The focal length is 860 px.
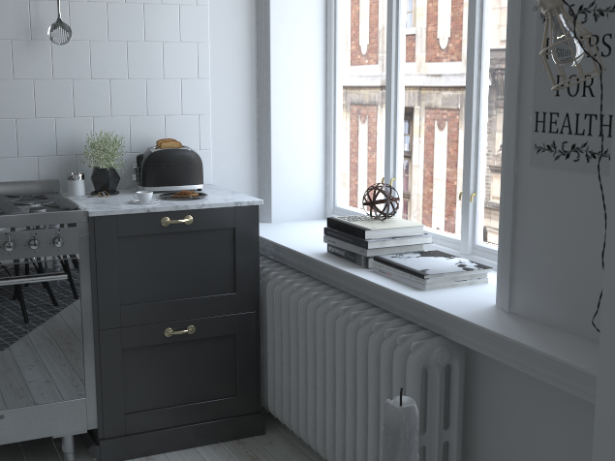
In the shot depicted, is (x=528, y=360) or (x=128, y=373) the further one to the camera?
(x=128, y=373)

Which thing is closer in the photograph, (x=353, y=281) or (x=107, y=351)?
(x=353, y=281)

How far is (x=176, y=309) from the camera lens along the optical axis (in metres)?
3.48

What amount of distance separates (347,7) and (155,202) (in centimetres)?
136

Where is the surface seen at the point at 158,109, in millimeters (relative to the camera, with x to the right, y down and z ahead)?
(-689, -557, 3949)

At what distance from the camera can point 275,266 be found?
3.77 m

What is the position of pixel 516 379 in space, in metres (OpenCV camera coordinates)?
(0.62, 0.44, 2.59)

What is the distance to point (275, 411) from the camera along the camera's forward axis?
371 cm

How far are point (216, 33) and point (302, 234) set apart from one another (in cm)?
104

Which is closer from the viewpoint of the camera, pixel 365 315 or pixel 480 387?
pixel 480 387

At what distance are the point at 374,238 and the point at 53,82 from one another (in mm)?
1607

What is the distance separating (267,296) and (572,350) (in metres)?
1.64

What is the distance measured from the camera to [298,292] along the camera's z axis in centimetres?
341

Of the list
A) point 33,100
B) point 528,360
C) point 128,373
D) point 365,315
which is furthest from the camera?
point 33,100

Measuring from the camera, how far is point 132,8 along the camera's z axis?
3823mm

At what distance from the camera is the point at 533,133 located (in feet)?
8.01

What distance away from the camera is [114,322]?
3.37m

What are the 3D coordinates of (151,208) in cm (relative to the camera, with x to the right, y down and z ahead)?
(-61, -9, 337)

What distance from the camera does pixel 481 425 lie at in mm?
2763

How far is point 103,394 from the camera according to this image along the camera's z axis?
11.1ft

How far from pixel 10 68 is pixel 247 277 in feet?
4.44

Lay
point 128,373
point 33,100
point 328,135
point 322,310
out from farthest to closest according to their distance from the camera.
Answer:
point 328,135 > point 33,100 > point 128,373 > point 322,310

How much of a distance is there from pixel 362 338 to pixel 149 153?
141 centimetres
